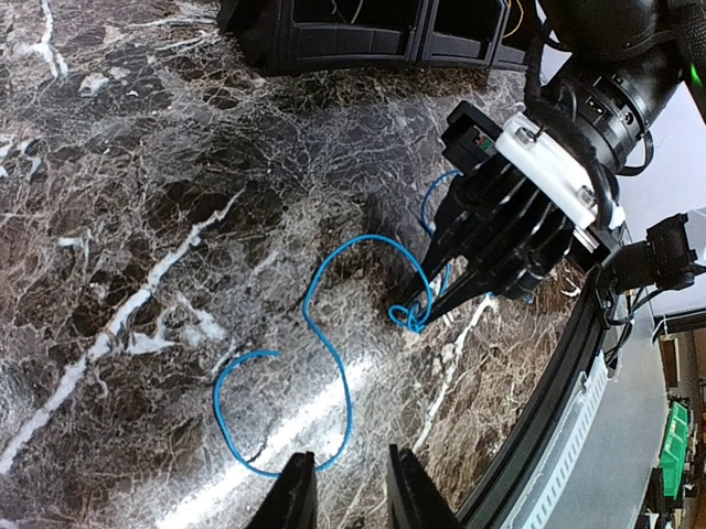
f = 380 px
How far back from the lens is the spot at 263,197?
Maybe 18.6 cm.
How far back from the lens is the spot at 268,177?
Maybe 19.0 cm.
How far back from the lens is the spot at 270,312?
Maybe 17.6 cm.
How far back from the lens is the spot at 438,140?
Maybe 27.9 cm.
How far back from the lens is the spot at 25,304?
Maybe 11.5 cm.
